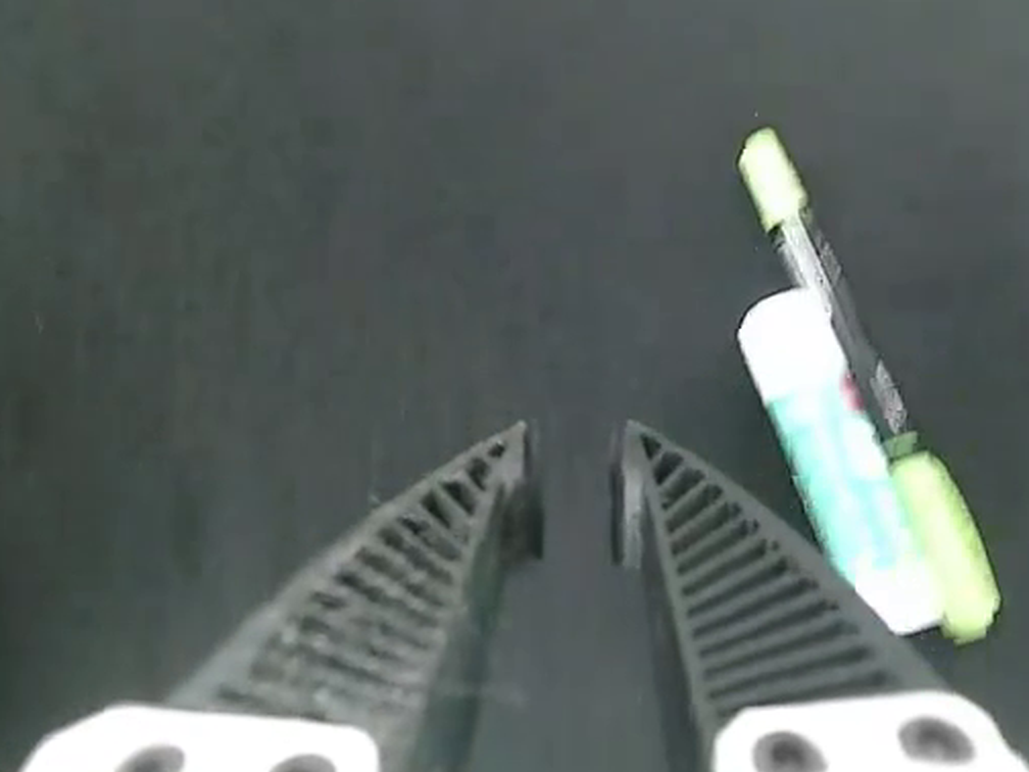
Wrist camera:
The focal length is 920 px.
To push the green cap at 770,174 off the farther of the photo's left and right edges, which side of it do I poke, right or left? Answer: Right
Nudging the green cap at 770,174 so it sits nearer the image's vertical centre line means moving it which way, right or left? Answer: Left
